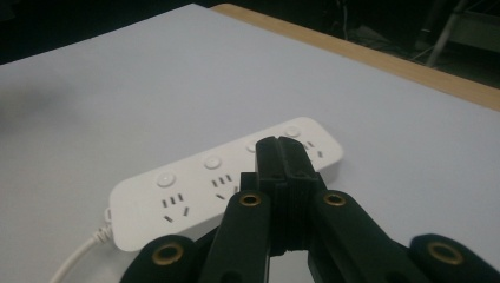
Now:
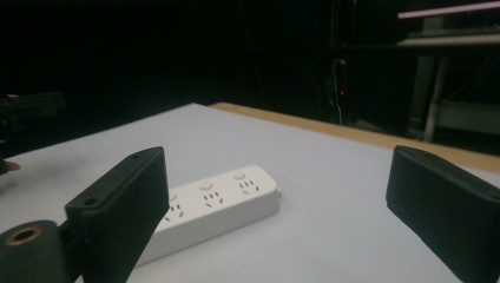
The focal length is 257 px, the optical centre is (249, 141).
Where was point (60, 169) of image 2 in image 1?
[43, 98]
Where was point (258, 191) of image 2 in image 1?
[323, 158]
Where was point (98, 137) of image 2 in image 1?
[79, 49]
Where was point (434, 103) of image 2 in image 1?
[456, 13]
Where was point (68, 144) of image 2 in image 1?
[41, 58]
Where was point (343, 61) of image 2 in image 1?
out of view
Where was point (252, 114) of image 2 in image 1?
[270, 26]
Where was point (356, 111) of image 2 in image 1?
[362, 15]
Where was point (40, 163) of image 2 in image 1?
[12, 87]
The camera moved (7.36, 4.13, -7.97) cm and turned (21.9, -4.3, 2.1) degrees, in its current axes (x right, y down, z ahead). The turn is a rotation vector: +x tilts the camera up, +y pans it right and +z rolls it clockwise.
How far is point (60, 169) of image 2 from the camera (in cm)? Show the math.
Same point in image 1: (43, 98)
Lens distortion: small
Corrected for the turn = (43, 98) rotated by (-21.9, 4.3, -2.1) degrees = (71, 204)
Shift in y = 204 - 169 = 35 px
Pixels from centre = 204 - 141 = 63 px
Depth = (focal length * move down - pixels from centre * move ahead) / shift = (257 * 4.13 - 63 * (-7.97)) / 35 = (1061.41 - (-502.11)) / 35 = 1563.52 / 35 = 44.7 cm
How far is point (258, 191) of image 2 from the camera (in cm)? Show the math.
Same point in image 1: (323, 158)
Lens distortion: small
Corrected for the turn = (323, 158) rotated by (-21.9, 4.3, -2.1) degrees = (356, 263)
Shift in x = 356 - 258 = 98 px
Pixels from centre = 356 - 249 = 107 px
Depth = (focal length * move right - pixels from centre * move ahead) / shift = (257 * 7.36 - 107 * (-7.97)) / 98 = (1891.52 - (-852.79)) / 98 = 2744.31 / 98 = 28.0 cm
